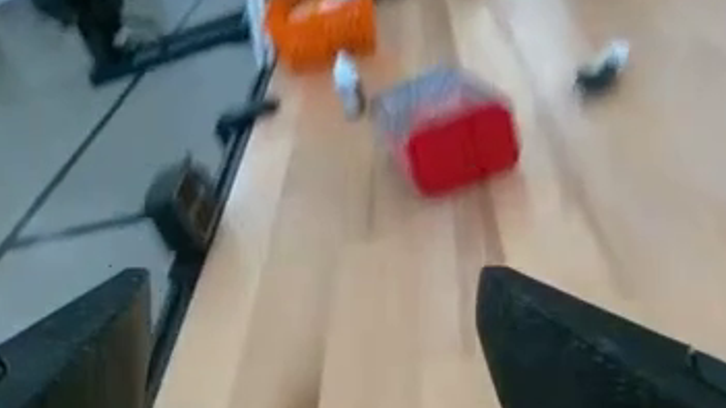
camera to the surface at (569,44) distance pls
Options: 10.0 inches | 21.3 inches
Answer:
21.3 inches
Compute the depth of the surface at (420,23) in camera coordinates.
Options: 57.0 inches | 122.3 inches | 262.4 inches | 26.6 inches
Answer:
26.6 inches
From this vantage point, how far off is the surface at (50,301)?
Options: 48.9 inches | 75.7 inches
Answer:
75.7 inches
